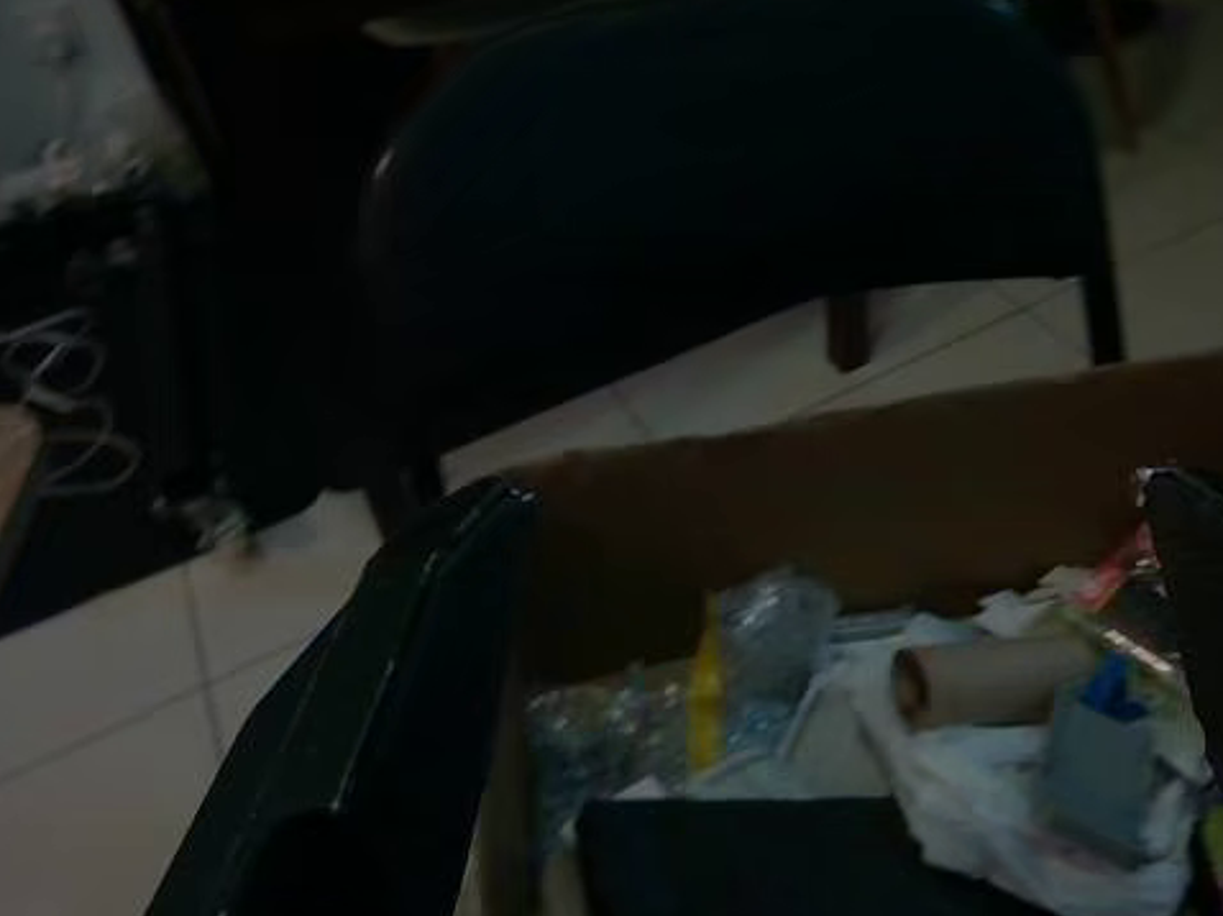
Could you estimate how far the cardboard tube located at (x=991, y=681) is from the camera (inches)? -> Close to 19.8 inches.
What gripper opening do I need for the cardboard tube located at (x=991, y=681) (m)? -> Maybe 0.040 metres.
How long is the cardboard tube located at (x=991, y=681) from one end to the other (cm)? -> 9.2 centimetres or so.
